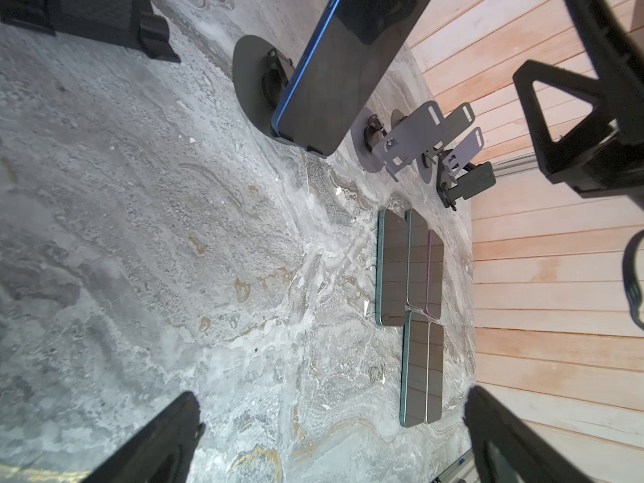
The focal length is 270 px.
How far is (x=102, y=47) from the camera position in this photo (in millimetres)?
152

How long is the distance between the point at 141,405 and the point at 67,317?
0.184 feet

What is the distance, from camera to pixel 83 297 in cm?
13.5

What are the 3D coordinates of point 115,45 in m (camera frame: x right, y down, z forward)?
(-0.114, -0.102, 0.157)

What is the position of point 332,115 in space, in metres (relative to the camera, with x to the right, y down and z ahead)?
(0.008, -0.093, 0.214)

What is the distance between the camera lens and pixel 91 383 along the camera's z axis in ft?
0.44

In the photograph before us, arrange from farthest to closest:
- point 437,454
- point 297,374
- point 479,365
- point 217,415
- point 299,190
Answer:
point 479,365 → point 437,454 → point 299,190 → point 297,374 → point 217,415

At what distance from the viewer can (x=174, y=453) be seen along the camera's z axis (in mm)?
80

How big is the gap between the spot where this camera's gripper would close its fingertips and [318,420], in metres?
0.17

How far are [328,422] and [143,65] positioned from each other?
290 millimetres

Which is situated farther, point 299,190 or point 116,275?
point 299,190

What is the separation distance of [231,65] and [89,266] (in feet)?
0.53

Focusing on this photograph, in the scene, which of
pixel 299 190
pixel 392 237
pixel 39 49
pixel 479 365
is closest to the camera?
pixel 39 49

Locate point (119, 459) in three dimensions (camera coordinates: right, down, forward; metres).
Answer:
(-0.049, 0.050, 0.067)

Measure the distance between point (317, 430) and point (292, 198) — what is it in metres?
0.19

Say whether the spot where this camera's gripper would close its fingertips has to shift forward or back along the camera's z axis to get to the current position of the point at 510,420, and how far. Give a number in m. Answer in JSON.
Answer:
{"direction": "back", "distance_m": 0.023}

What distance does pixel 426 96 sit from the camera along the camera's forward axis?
54.9 cm

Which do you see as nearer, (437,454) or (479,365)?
(437,454)

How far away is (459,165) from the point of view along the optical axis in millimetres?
474

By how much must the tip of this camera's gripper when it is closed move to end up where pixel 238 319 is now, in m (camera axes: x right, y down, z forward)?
(-0.062, -0.001, 0.098)

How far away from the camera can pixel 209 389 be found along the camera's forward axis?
173 mm

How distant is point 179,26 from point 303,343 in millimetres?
235

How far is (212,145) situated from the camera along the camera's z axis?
193 mm

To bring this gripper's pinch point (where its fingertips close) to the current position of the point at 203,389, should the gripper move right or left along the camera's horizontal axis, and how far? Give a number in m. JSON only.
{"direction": "left", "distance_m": 0.077}

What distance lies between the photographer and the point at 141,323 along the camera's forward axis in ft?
0.49

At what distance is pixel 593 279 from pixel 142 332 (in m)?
0.87

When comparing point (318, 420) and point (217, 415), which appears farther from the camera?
point (318, 420)
